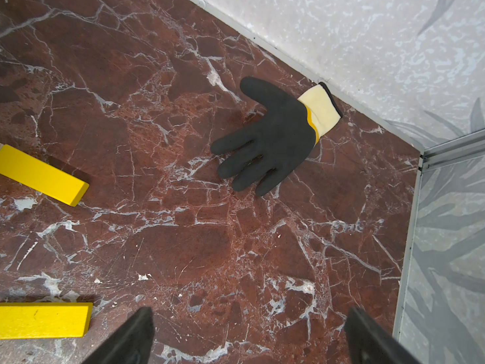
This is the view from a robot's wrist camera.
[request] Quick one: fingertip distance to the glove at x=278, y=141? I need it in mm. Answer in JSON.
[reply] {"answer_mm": 283}
